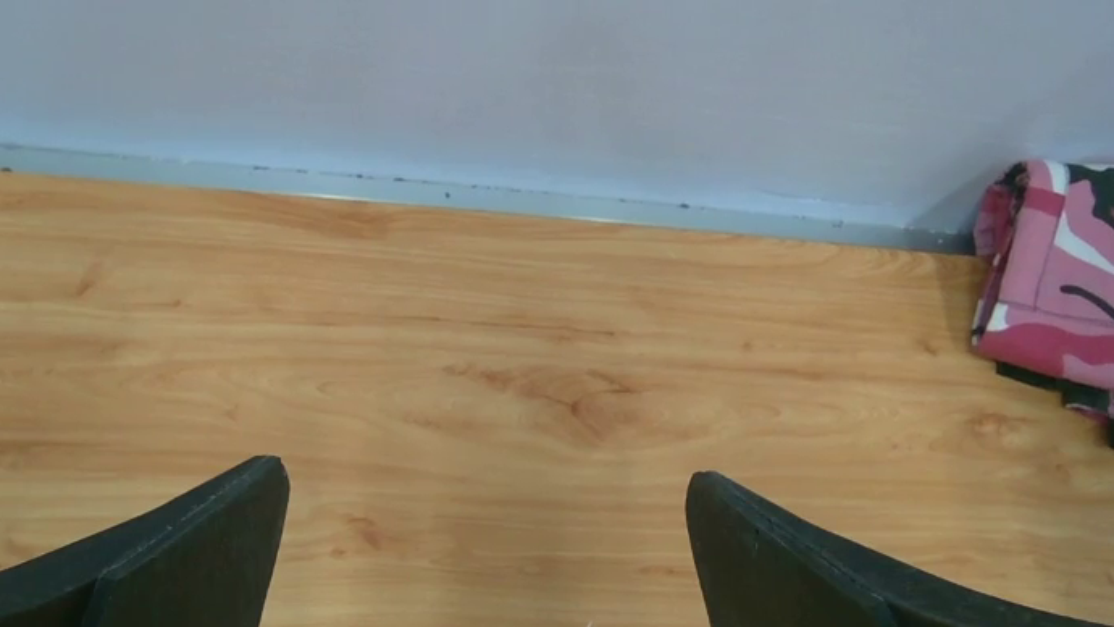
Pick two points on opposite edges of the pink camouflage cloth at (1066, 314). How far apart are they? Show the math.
Physical size ≈ 17.5 cm
Endpoints: (1066, 164), (1066, 401)
Size in pixels = 401 - 164 = 237 px
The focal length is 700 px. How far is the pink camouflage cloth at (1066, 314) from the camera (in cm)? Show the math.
Depth = focal length * physical size / size in pixels = 700 * 17.5 / 237 = 51.7 cm
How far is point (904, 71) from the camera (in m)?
0.45
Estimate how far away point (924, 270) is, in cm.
55.7
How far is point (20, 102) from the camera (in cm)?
46.5
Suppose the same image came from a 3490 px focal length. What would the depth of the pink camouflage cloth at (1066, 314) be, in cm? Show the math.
Depth = focal length * physical size / size in pixels = 3490 * 17.5 / 237 = 257.7 cm
